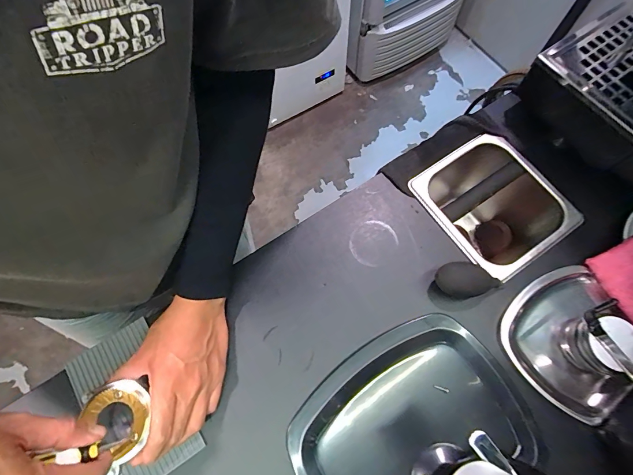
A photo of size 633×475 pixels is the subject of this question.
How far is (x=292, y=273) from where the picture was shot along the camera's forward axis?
0.425m

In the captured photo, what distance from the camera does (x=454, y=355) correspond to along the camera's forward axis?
0.387 metres

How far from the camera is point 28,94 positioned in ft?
0.540

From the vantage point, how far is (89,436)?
0.285 metres

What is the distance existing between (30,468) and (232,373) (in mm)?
184

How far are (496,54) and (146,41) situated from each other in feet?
6.905

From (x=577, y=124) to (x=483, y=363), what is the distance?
14.25 inches

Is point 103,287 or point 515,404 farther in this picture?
point 515,404

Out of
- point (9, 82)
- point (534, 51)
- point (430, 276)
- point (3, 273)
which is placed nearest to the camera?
point (9, 82)

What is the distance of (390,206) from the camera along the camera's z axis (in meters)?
0.464

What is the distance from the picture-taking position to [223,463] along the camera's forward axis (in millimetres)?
361

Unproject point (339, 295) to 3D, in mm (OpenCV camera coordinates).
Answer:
(28, 72, 422)

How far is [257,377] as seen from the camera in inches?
15.29

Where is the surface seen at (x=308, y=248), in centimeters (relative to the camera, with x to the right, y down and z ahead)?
(-1.0, 1.4, 43.9)

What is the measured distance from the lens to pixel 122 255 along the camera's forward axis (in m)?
0.296

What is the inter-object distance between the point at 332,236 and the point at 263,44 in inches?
9.64

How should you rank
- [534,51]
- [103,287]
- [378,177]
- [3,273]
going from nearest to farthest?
[3,273] → [103,287] → [378,177] → [534,51]

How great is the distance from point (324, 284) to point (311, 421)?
0.152 meters

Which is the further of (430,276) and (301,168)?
(301,168)

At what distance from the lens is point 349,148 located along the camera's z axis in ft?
5.264

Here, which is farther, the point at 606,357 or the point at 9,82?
the point at 606,357

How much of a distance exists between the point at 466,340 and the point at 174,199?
1.158 ft

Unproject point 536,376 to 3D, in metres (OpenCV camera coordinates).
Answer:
(0.246, 0.155, 0.378)
